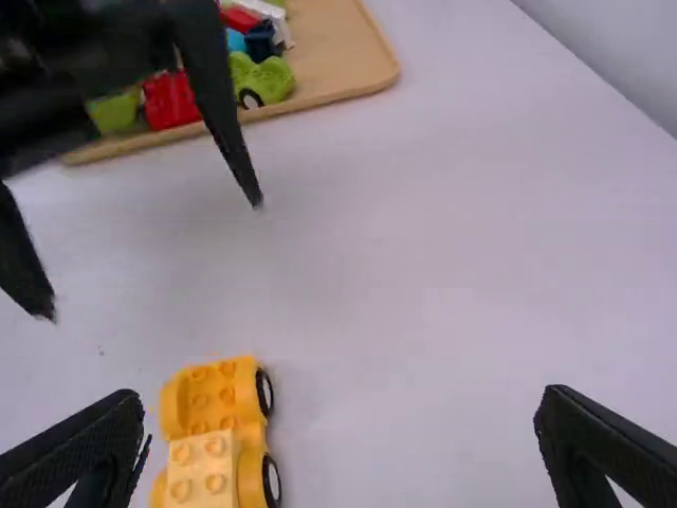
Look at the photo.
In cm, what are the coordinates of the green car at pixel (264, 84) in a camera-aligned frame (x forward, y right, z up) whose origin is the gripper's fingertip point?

32.1, -7.6, 21.1

